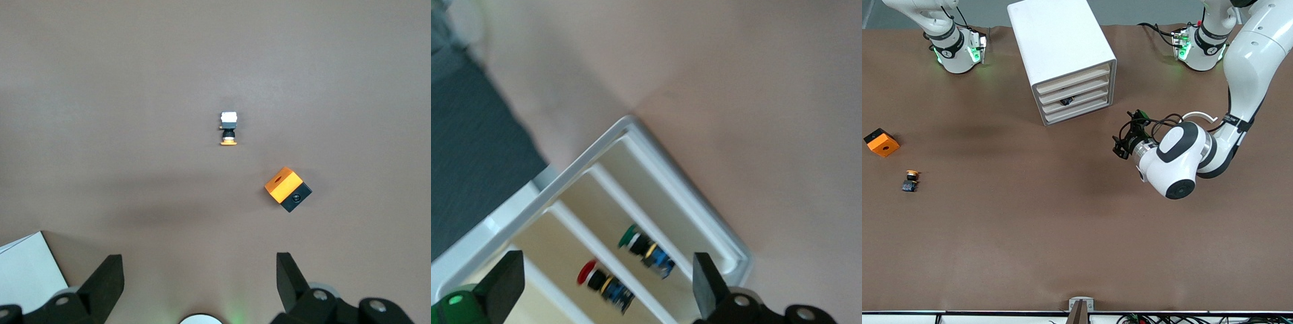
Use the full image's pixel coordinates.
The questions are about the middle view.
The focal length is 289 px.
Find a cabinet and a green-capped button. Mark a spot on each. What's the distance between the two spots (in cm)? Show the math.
Cabinet: at (683, 193), depth ≈ 40.5 cm
Green-capped button: at (643, 245), depth ≈ 38.5 cm
Gap across the image ≈ 8.9 cm
Depth gap = 40.5 - 38.5 = 2.0 cm
Distance = sqrt(gap across the image^2 + depth gap^2) = sqrt(8.9^2 + 2.0^2) = 9.1 cm
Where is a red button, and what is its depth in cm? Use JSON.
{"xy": [597, 276], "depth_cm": 38.4}
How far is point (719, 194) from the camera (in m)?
0.382
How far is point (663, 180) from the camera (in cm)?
40.5
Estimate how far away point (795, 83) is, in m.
0.224
